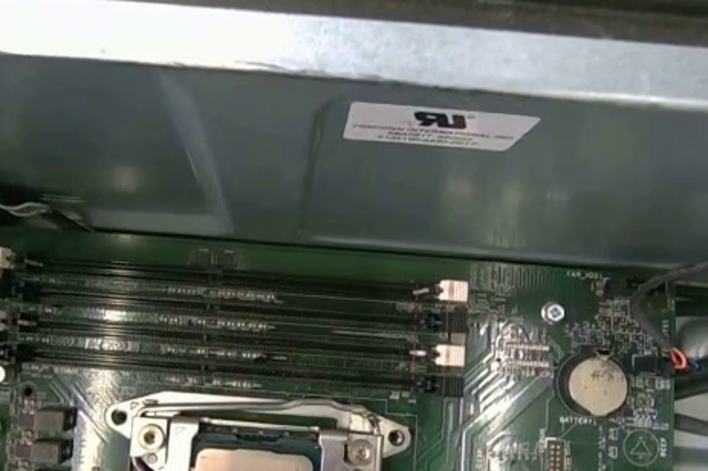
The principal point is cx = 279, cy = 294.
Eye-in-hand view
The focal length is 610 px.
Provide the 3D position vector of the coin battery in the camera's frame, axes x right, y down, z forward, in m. [0.105, 0.030, 0.202]
